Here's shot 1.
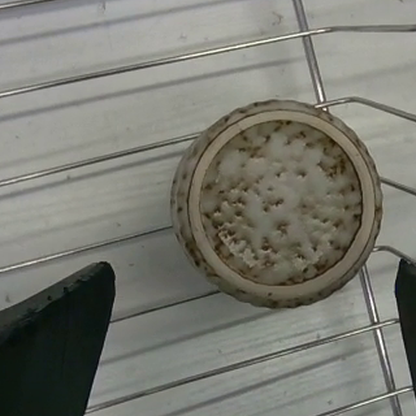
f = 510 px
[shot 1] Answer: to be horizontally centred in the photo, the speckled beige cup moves left.
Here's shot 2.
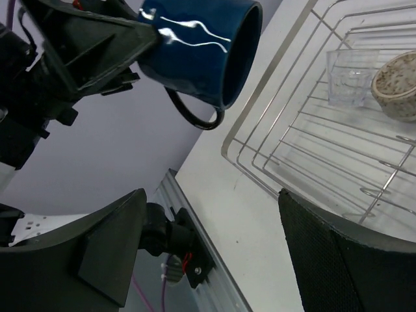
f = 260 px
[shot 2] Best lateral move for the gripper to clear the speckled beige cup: left.
